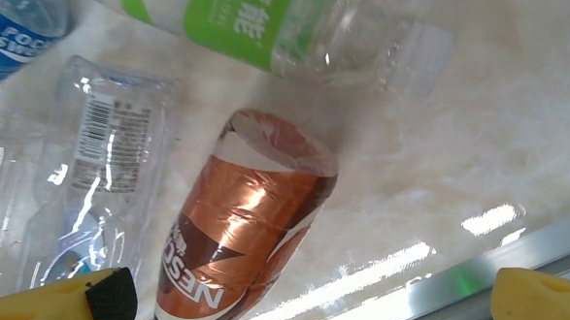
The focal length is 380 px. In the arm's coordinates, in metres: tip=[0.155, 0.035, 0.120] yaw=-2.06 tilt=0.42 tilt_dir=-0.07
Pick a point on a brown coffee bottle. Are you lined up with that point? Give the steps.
Brown coffee bottle: at (244, 237)
Where the gripper would land: (349, 193)
Offset right in the image ≈ -0.037 m
Offset up in the image ≈ -0.006 m
Image right, in the arm's axes = (cos(yaw), sin(yaw)) = (cos(-2.06), sin(-2.06)) = (-0.470, -0.883)
Image up, in the arm's axes = (-sin(yaw), cos(yaw)) = (0.883, -0.470)
Move = offset right × image right + offset up × image up = -0.037 × (-0.470, -0.883) + (-0.006) × (0.883, -0.470) = (0.012, 0.035) m
Target = tip + move = (0.155, 0.035) + (0.012, 0.035) = (0.167, 0.070) m
Length of the move = √(0.012² + 0.035²) = 0.037 m
Lined up (within 0.02 m)? 0.037 ≥ 0.02, so no
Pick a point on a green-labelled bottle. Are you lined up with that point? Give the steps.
Green-labelled bottle: at (244, 3)
Where the gripper would land: (349, 193)
Offset right in the image ≈ -0.036 m
Offset up in the image ≈ 0.085 m
Image right, in the arm's axes = (cos(yaw), sin(yaw)) = (cos(-2.06), sin(-2.06)) = (-0.470, -0.883)
Image up, in the arm's axes = (-sin(yaw), cos(yaw)) = (0.883, -0.470)
Move = offset right × image right + offset up × image up = -0.036 × (-0.470, -0.883) + 0.085 × (0.883, -0.470) = (0.092, -0.008) m
Target = tip + move = (0.155, 0.035) + (0.092, -0.008) = (0.247, 0.027) m
Length of the move = √(0.092² + (-0.008)²) = 0.092 m
Lined up (within 0.02 m)? 0.092 ≥ 0.02, so no
